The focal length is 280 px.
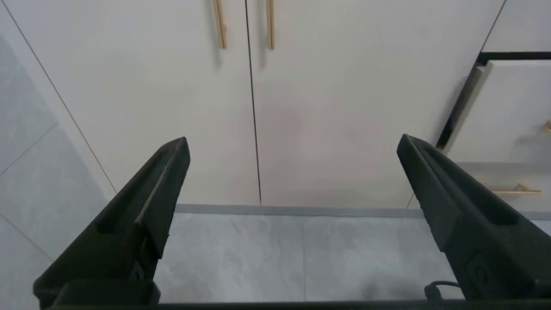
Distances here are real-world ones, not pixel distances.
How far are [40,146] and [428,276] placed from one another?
97.1 centimetres

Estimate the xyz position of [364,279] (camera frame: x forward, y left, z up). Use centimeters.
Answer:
(74.5, -23.9, -31.9)

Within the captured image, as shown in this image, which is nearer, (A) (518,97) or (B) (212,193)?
(A) (518,97)

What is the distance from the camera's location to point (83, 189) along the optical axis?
2.233ft

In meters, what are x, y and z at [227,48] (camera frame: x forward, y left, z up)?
(0.470, 0.079, 0.186)

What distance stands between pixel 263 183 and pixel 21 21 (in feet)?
1.757

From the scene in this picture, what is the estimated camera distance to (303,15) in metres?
0.434

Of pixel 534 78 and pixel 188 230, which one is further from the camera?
pixel 188 230

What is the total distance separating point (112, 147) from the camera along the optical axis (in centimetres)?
63.2

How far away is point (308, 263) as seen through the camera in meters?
0.779

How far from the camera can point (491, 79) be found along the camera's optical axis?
1.595 ft

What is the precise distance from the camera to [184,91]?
1.738ft

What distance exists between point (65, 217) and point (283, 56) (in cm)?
60.3

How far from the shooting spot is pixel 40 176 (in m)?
0.572

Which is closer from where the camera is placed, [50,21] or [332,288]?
[50,21]

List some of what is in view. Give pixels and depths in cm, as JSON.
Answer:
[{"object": "double cupboard doors", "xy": [345, 95], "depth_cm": 52.0}]

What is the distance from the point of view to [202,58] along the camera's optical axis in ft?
1.588

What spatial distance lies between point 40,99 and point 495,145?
932mm
